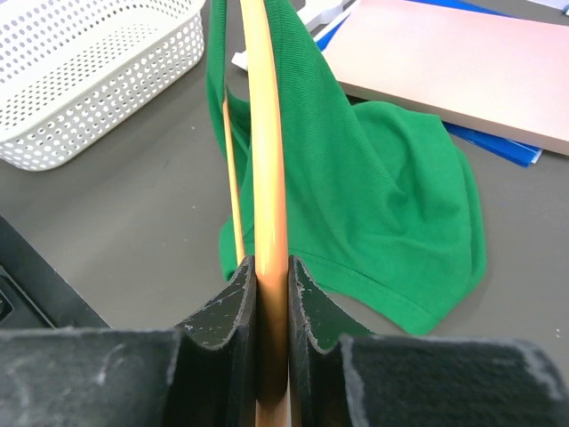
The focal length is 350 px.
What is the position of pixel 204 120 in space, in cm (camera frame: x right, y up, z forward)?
(-10.4, 12.4, 45.1)

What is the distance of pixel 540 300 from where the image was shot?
31.1cm

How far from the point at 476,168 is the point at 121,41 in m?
0.544

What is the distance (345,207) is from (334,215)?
0.48 inches

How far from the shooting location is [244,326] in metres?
0.078

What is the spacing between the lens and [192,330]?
0.244 ft

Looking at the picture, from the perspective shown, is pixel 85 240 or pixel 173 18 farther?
pixel 173 18

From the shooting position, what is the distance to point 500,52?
1.430ft

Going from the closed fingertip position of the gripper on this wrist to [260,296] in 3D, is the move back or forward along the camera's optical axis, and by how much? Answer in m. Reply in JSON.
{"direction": "back", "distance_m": 0.033}

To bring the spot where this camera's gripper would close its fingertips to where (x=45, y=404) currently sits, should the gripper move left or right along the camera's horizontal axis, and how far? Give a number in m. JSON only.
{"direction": "left", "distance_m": 0.017}

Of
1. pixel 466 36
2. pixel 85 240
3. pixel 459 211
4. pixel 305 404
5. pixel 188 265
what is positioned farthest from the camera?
pixel 466 36

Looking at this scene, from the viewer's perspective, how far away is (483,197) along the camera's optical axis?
14.41 inches

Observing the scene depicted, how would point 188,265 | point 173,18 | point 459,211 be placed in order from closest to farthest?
point 459,211, point 188,265, point 173,18

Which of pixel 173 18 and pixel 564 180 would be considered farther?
pixel 173 18

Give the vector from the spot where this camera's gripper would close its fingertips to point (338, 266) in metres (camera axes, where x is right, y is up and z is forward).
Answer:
(0.054, -0.026, 0.174)

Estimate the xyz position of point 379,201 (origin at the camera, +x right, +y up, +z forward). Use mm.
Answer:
(83, 13, 307)

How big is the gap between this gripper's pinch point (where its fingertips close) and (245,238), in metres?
0.180

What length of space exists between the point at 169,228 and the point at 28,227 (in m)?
0.168

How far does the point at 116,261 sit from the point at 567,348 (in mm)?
426

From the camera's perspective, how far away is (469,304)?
12.37 inches

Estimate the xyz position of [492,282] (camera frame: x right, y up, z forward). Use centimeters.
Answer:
(19.4, -6.2, 32.2)

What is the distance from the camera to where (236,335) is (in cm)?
6.9

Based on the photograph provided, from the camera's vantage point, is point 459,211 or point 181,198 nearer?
point 459,211

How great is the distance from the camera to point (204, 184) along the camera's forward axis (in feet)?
1.317

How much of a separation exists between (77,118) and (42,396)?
0.446m

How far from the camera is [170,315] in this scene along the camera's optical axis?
0.332m

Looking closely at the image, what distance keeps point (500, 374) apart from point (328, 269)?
0.297m
